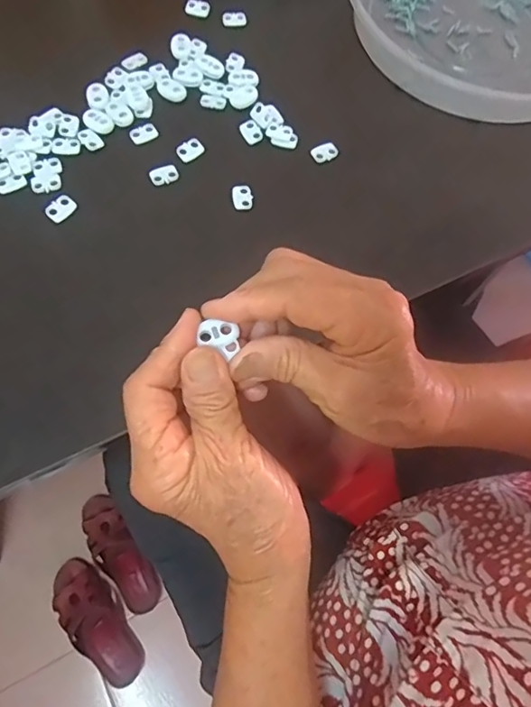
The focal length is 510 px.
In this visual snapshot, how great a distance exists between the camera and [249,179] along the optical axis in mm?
354

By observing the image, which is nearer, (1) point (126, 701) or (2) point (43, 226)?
(2) point (43, 226)

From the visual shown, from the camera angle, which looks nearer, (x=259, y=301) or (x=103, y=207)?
(x=259, y=301)

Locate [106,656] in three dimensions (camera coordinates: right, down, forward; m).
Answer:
(-0.267, 0.507, 0.858)

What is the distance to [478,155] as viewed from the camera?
0.396m

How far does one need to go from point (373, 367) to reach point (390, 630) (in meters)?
0.178

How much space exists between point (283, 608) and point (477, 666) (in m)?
0.088

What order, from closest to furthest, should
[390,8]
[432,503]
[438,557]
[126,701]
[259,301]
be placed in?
[259,301] → [438,557] → [432,503] → [390,8] → [126,701]

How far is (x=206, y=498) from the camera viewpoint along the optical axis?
22.1 centimetres

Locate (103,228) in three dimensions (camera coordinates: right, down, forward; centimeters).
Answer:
(-10.6, -8.2, 33.6)

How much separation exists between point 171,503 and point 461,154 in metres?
0.338

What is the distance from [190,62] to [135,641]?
35.20 inches

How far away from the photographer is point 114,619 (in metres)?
0.891

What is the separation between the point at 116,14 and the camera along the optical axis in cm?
43.1

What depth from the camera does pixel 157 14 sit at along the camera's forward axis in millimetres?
427

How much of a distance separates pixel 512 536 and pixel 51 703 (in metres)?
0.929

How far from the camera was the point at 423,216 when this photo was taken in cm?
38.4

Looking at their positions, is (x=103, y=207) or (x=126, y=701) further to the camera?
(x=126, y=701)

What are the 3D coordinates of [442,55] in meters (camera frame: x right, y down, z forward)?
(0.144, -0.243, 0.418)

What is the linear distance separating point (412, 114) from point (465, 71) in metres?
0.073

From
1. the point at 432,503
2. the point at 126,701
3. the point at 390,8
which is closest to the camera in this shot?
the point at 432,503

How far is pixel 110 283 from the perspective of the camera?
32.7 centimetres

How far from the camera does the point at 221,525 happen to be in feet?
0.736
